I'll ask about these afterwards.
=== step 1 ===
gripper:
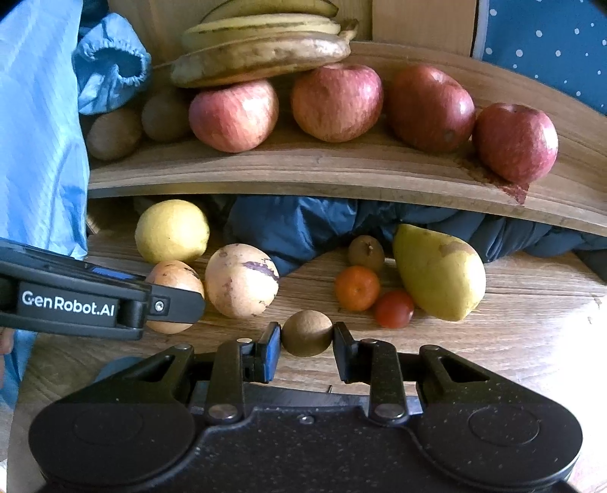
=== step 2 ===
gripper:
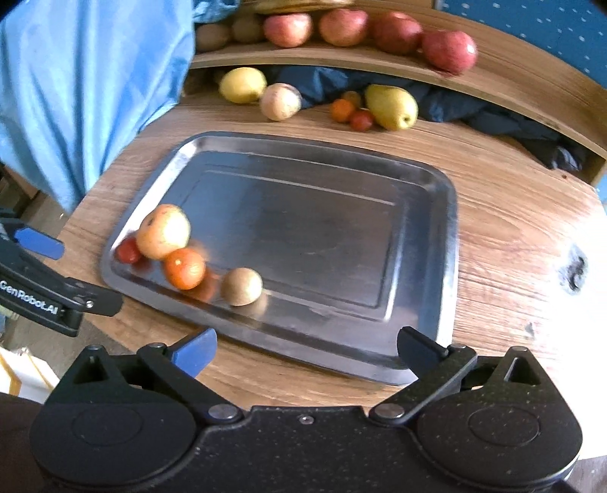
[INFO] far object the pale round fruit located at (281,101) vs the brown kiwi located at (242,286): the pale round fruit
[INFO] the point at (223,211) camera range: 10.0in
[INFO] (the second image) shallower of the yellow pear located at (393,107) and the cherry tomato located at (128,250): the cherry tomato
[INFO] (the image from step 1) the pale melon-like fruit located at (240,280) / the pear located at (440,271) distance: 4.7in
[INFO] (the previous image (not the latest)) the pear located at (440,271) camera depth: 6.1in
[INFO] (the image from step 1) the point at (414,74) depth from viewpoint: 6.1in
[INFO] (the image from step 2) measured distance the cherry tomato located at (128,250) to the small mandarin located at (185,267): 2.9in
